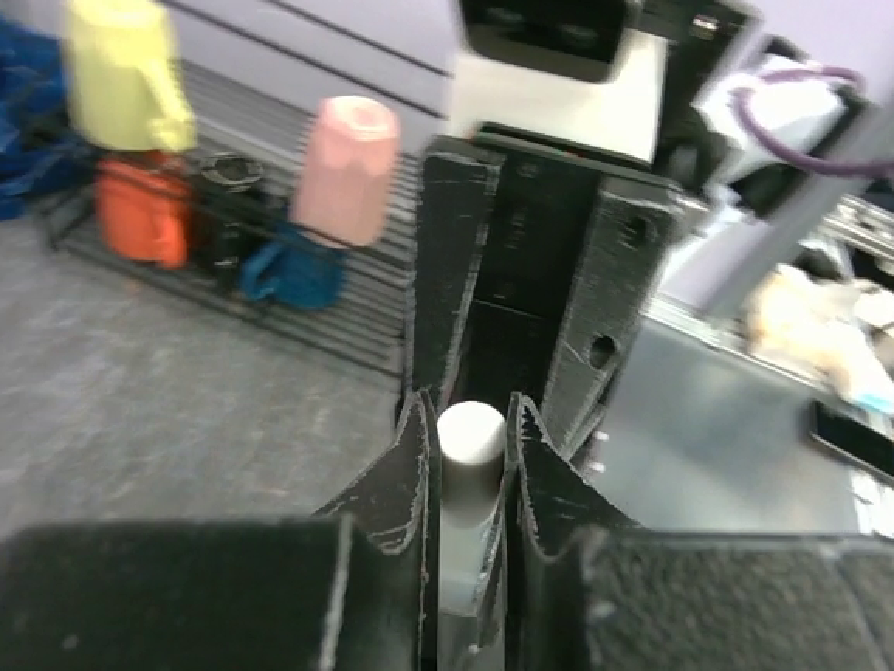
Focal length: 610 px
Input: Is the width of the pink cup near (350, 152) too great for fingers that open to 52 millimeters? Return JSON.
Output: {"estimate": true}
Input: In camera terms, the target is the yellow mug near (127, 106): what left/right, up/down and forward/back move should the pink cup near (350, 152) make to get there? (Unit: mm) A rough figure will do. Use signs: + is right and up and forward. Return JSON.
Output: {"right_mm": -191, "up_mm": 46, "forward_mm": 21}
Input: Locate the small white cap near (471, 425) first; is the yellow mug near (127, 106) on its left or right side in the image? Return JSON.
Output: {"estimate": "left"}
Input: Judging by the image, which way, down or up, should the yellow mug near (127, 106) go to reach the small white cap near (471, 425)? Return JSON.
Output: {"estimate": "down"}
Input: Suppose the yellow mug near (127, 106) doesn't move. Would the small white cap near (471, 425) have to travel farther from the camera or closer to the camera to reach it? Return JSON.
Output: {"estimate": "farther"}
